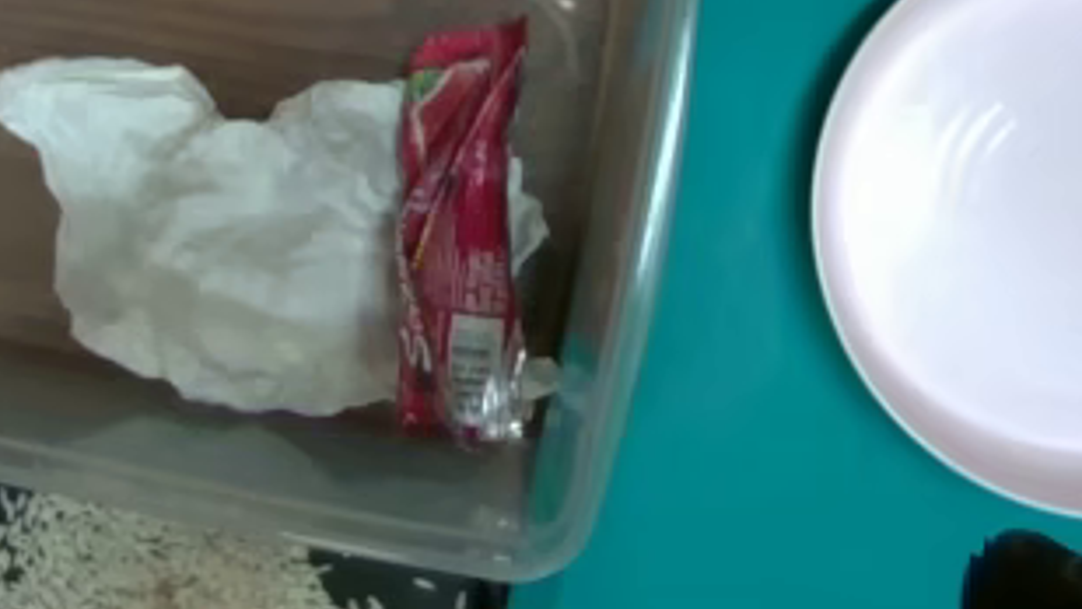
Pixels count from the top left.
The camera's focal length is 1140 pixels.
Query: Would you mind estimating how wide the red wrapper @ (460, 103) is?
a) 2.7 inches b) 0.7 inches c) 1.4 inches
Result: c) 1.4 inches
